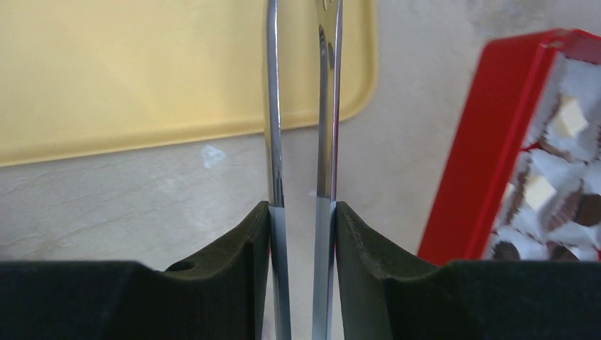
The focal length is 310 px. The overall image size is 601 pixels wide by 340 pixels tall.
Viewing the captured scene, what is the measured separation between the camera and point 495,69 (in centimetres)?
23.2

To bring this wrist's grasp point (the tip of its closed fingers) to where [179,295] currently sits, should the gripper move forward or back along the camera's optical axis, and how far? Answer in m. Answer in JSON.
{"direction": "back", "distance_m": 0.105}

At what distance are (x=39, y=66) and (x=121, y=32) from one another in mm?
54

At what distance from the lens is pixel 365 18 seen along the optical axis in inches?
8.58

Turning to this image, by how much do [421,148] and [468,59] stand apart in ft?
0.264

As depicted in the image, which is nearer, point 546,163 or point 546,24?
point 546,24

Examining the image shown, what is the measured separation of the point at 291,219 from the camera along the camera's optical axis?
0.256m

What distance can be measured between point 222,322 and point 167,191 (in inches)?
7.47

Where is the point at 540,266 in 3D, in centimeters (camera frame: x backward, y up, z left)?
(-3.5, -1.0, -2.7)

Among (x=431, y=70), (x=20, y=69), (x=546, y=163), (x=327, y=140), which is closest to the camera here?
(x=327, y=140)

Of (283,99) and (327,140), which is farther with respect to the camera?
(283,99)

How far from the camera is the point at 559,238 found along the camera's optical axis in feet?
1.000

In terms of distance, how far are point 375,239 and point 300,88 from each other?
156mm

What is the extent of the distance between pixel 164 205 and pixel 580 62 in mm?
356

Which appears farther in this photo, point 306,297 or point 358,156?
point 306,297

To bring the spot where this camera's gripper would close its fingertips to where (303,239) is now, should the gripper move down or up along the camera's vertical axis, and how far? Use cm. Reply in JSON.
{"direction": "down", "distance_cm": 4.0}

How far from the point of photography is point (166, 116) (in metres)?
0.212

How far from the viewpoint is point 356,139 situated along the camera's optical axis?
0.248 m

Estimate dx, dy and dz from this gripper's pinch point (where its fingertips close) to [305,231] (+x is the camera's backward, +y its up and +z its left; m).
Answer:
(-0.113, -0.033, -0.001)

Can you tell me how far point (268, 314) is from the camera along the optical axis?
27.3cm

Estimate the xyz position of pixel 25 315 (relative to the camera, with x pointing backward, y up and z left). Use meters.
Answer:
(-0.031, -0.014, 0.029)

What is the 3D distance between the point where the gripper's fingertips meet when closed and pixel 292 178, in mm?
98

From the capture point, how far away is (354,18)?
0.218 m

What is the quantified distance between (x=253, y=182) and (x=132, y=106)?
9.8 centimetres

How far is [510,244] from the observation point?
29.8cm

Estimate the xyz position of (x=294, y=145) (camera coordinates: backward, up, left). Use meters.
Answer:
(-0.239, 0.023, 0.009)

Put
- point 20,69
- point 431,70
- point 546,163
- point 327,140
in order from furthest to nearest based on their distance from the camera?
point 546,163
point 431,70
point 20,69
point 327,140
